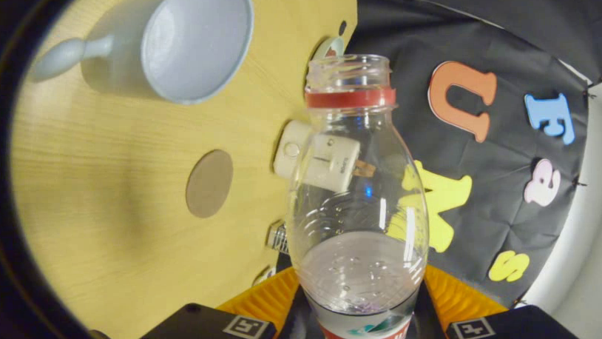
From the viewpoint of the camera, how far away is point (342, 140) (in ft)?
0.273

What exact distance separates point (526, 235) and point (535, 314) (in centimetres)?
118.6

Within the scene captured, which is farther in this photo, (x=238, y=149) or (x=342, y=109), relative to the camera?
(x=238, y=149)

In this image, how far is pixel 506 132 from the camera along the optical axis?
2.316ft

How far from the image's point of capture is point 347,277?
8.6 centimetres

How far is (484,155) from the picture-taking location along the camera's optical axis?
2.379ft

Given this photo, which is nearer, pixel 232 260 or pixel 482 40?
pixel 232 260

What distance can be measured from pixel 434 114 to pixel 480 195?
409 millimetres

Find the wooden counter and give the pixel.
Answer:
[103, 190]

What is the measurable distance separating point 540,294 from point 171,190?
191.0cm

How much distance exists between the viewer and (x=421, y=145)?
0.750m

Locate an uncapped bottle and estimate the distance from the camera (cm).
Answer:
[356,206], 8.1 cm

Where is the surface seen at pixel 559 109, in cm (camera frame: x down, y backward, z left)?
(-36.9, -64.1, -124.2)

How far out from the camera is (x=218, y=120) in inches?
13.63

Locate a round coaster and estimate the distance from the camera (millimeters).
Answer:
[209, 183], 369 millimeters

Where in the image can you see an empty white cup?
(193, 44)

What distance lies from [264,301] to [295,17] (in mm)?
513

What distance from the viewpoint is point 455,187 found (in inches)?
29.36

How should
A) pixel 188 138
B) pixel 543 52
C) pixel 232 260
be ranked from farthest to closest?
pixel 543 52 > pixel 232 260 > pixel 188 138

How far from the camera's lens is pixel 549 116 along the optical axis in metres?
0.662

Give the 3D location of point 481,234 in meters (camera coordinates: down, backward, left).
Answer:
(0.310, -0.746, -0.705)
